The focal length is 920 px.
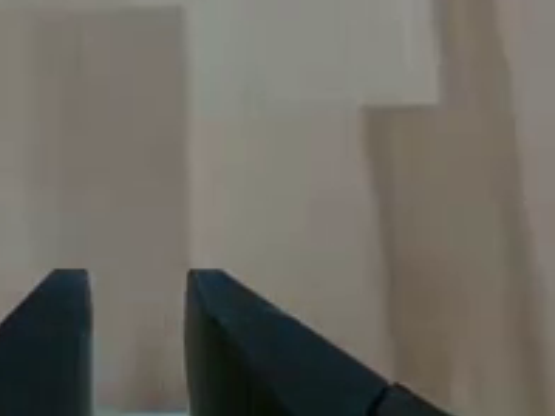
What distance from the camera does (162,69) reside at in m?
0.16

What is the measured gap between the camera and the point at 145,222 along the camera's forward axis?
158 mm

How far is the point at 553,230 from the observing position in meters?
0.16

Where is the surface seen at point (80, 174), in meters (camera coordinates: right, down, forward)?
(-0.034, -0.006, 0.158)

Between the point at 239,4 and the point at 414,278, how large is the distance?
0.183 ft

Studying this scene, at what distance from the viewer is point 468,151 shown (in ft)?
0.54

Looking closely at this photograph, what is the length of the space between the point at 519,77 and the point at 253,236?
52 millimetres

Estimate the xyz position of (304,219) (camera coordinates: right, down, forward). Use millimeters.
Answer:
(4, 2, 160)

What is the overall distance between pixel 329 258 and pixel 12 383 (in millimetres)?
91

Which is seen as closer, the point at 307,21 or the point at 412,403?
the point at 412,403

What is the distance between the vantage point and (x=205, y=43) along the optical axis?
0.539 ft

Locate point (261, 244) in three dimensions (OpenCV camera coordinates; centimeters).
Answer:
(-0.3, 0.6, 15.9)

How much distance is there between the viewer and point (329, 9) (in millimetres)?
167

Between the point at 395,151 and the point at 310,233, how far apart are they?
0.79 inches

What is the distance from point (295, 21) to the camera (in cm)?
16.6

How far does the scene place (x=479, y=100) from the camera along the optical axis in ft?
0.55

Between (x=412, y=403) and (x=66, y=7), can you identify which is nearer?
(x=412, y=403)

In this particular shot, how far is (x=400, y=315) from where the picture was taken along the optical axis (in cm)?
15.8

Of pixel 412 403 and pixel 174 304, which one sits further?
pixel 174 304

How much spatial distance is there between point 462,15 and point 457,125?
0.065ft
